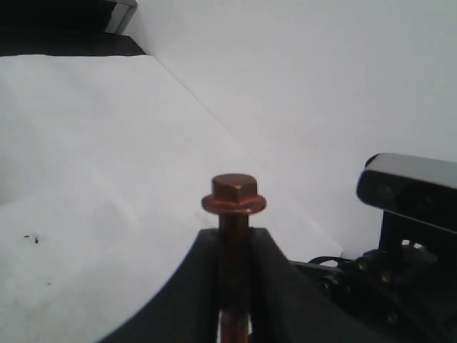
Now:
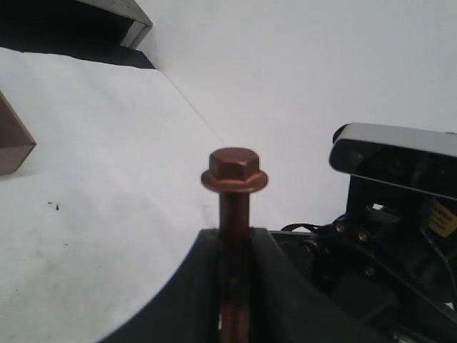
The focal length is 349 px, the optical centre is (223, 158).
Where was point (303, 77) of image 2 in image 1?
[308, 51]
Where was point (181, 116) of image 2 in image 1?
[177, 105]
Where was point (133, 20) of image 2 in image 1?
[115, 2]
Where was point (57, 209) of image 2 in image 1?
[36, 242]
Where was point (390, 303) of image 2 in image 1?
out of view
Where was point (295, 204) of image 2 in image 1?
[309, 190]
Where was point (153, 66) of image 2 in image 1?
[143, 51]
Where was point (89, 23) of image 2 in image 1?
[65, 12]
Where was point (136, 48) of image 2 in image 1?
[123, 32]
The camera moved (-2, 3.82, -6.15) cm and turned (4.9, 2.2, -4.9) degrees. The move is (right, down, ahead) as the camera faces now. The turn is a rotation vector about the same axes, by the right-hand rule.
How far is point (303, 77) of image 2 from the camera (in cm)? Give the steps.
In image 1: (308, 51)
Lens distortion: small
Without the rotation = (308, 51) rotated by (-4.9, -2.2, 4.9) degrees = (300, 90)
Shift in y = 90 - 77 = 13 px
Pixels from centre = 90 - 158 = -68 px
Depth = (focal length * move down - pixels from centre * move ahead) / shift = (349 * 3.82 - (-68) * (-6.15)) / 13 = (1333.18 - 418.2) / 13 = 914.98 / 13 = 70.4 cm
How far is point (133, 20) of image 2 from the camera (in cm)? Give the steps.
In image 1: (115, 2)
Lens distortion: small
Without the rotation = (115, 2) rotated by (-4.9, -2.2, 4.9) degrees = (116, 26)
Shift in x = 116 - 133 = -17 px
Pixels from centre = 116 - 223 = -107 px
Depth = (focal length * move right - pixels from centre * move ahead) / shift = (349 * (-2) - (-107) * (-6.15)) / (-17) = (-698 - 658.05) / (-17) = -1356.05 / (-17) = 79.8 cm
